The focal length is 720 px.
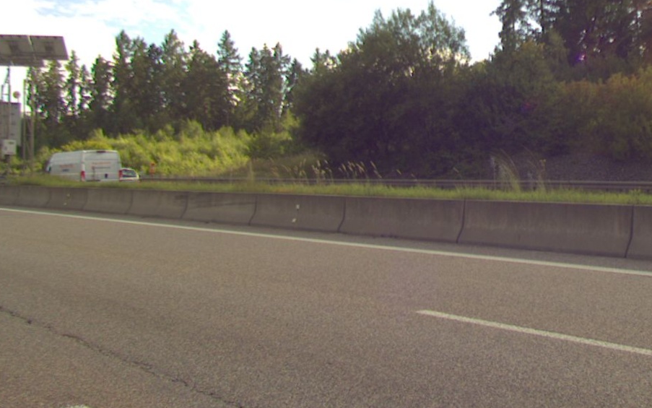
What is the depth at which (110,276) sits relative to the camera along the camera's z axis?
35.6ft

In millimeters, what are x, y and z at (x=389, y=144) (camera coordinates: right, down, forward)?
(4486, -4005, 50368)

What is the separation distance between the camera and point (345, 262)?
1131 centimetres

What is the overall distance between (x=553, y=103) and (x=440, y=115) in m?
7.37

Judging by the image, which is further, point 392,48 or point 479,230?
point 392,48

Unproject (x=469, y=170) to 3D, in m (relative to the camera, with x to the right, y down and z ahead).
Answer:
(8.60, -1.90, 42.35)

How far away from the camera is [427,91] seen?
146 feet

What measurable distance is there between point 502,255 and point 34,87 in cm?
2861

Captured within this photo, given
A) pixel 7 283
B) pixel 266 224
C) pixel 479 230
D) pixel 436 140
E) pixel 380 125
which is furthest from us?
pixel 380 125

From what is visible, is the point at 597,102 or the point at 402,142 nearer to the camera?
the point at 597,102

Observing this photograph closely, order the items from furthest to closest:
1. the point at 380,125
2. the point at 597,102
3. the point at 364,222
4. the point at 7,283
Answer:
the point at 380,125, the point at 597,102, the point at 364,222, the point at 7,283

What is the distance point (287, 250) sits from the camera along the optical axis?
13.4 metres

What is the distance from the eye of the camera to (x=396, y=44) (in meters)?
47.6

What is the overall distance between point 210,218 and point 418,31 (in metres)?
28.7

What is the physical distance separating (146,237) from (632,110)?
27.7 metres

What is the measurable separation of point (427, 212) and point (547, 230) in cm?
284

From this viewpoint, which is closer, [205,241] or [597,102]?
[205,241]

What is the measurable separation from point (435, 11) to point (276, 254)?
3809cm

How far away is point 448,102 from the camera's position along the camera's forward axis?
44.1 metres

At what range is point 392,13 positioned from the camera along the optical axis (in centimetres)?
4829

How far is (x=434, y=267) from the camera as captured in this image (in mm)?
10564

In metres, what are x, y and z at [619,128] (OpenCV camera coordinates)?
(14.98, -3.67, 34.93)

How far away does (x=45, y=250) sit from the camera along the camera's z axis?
48.8 feet
